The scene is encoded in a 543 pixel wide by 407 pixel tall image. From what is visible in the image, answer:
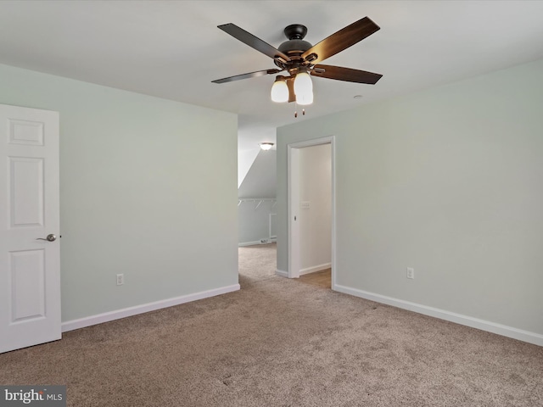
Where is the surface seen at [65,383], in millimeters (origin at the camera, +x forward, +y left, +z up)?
(2098, 1361, -1192)

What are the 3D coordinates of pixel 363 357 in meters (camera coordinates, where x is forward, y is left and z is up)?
(2.43, -0.71, -1.18)

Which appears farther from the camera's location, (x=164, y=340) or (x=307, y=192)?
(x=307, y=192)

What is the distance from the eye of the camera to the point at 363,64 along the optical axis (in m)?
2.64

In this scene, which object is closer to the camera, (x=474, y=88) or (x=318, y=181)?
(x=474, y=88)

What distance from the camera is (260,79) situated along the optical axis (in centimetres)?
295

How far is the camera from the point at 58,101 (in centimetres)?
292

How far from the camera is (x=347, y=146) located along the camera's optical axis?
13.2 feet

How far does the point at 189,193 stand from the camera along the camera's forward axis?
3816 mm

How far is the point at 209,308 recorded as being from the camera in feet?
11.6

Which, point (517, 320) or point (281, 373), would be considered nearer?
point (281, 373)

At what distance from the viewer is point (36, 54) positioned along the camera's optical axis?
2.47 metres

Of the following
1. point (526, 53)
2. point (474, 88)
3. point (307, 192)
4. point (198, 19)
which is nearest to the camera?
point (198, 19)

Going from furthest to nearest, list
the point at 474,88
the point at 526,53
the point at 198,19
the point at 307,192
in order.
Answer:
the point at 307,192, the point at 474,88, the point at 526,53, the point at 198,19

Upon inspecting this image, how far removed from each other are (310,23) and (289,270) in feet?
11.5

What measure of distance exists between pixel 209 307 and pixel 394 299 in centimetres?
208

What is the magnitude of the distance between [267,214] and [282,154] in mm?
3612

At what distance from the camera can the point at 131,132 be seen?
11.0 ft

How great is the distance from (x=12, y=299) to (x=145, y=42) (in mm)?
2298

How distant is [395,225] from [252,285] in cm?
208

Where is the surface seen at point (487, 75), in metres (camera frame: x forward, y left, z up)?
(2.87, -1.95, 1.16)

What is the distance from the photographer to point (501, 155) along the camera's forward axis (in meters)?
2.81

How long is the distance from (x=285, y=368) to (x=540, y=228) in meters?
2.35
